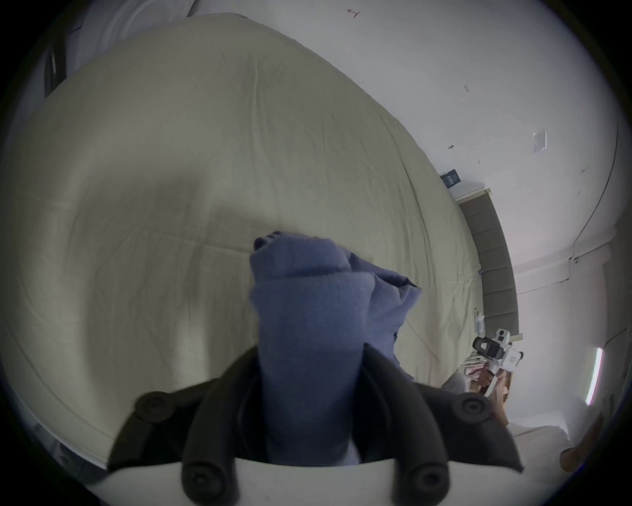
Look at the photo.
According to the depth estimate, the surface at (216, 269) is five inches from the camera.
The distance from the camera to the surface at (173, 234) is five inches.
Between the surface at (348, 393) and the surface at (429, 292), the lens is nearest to the surface at (348, 393).
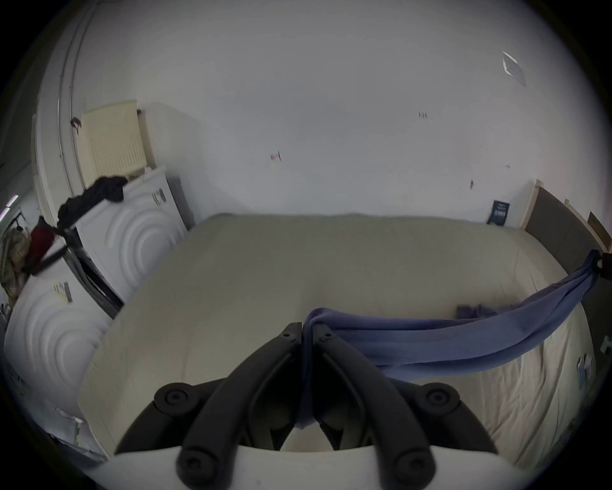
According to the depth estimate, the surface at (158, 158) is thirty inches from the camera.
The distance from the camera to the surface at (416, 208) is thirty inches.
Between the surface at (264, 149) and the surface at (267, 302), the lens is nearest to the surface at (267, 302).
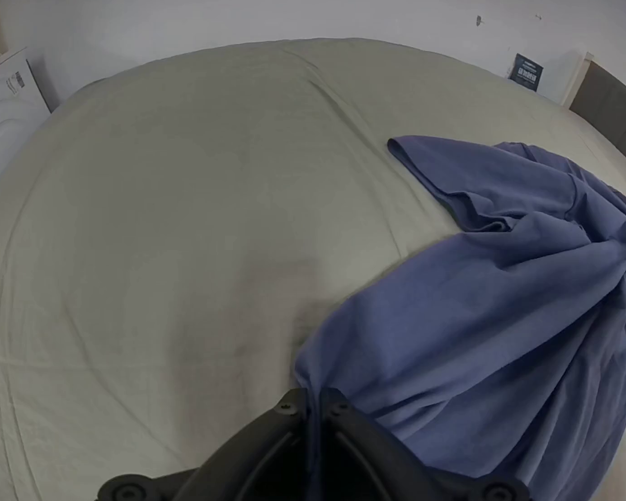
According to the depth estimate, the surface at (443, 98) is thirteen inches from the camera.
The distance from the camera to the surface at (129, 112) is twelve inches.
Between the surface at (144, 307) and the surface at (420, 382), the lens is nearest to the surface at (420, 382).
